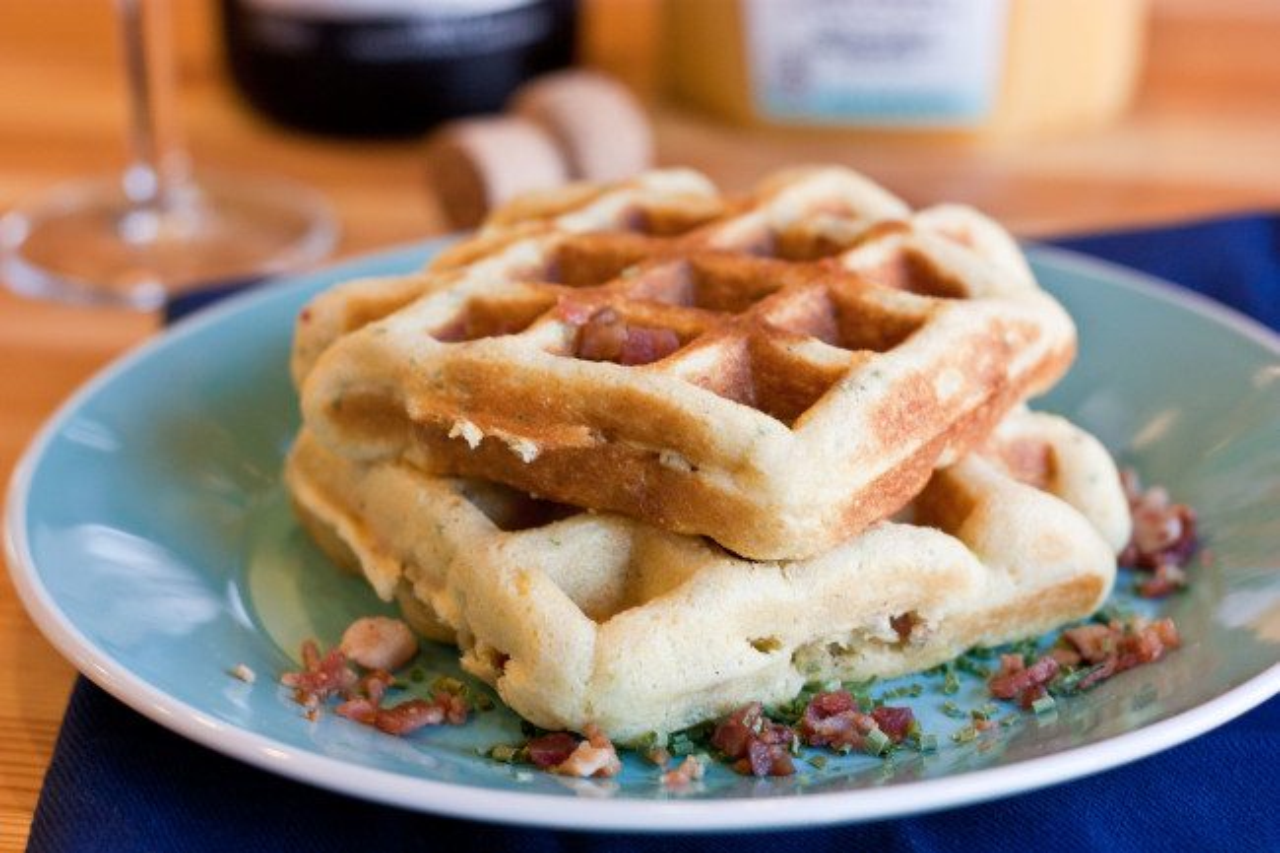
[INFO] the bottom waffle at (711, 601) span (cm): 12.4
[INFO] the stack of waffles at (705, 446) span (cm): 13.4
[INFO] the top waffle at (698, 353) span (cm): 13.1
[INFO] straight-line distance the bottom waffle at (711, 601) to the stack of waffles at (705, 446) (cm): 2.5
[INFO] the stack of waffles at (705, 446) depth from viewpoint (cm): 39.4
